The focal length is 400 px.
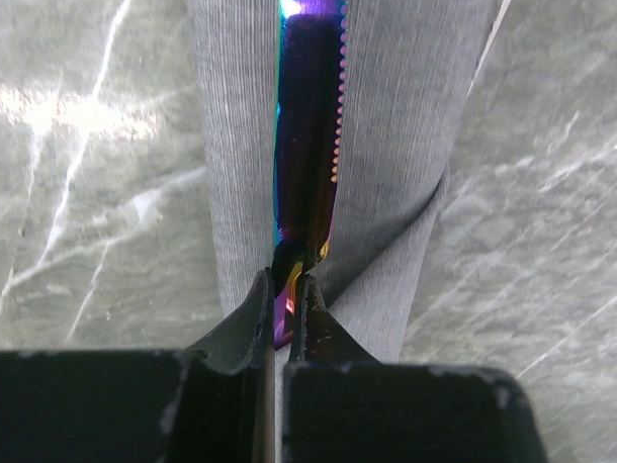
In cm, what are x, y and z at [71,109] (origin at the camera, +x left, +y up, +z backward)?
(7.9, 4.1, -13.1)

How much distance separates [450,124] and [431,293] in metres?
0.094

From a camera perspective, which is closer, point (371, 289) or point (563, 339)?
point (371, 289)

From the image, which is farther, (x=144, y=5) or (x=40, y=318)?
(x=40, y=318)

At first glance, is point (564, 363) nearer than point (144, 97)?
No

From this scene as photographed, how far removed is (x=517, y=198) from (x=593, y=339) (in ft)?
0.469

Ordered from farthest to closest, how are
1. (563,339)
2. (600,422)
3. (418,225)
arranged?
(600,422) > (563,339) > (418,225)

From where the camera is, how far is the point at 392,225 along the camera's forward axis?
6.21 inches

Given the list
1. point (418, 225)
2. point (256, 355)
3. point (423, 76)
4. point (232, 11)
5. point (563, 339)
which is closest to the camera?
point (256, 355)

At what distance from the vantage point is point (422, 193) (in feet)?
0.504

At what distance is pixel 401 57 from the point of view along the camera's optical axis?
0.130m

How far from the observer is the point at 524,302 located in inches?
8.82

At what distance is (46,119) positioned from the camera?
5.15 inches

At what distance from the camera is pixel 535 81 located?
0.507 feet

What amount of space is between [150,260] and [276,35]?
0.338 feet

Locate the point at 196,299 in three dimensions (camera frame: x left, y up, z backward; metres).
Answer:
(0.051, -0.031, -0.181)

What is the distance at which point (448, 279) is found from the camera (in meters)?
0.203

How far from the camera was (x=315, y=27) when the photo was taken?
112 millimetres

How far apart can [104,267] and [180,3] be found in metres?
0.106

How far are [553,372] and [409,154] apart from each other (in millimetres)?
219

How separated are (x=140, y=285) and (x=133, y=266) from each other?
0.42 inches

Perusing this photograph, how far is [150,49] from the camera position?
0.412ft

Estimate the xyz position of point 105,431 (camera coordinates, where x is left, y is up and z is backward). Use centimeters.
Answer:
(1.5, -1.5, -3.0)
